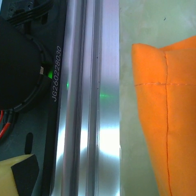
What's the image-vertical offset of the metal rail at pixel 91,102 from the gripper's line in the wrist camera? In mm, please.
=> 16 mm up.
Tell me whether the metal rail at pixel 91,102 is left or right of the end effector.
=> Left.
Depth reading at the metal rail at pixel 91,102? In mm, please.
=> ~125 mm.
